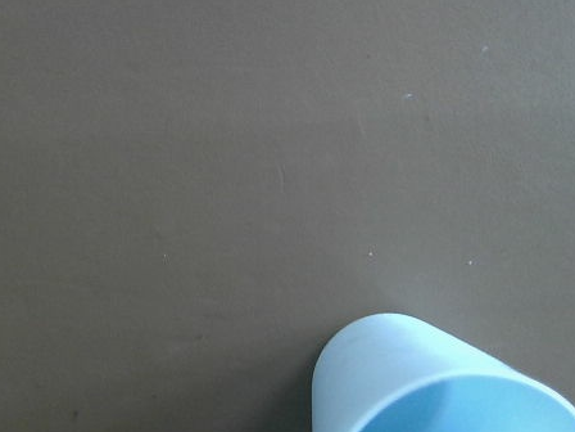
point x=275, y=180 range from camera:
222mm
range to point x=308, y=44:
218mm
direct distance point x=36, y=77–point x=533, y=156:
186mm
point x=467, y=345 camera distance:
217mm
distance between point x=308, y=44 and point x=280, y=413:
140mm
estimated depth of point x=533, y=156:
231mm
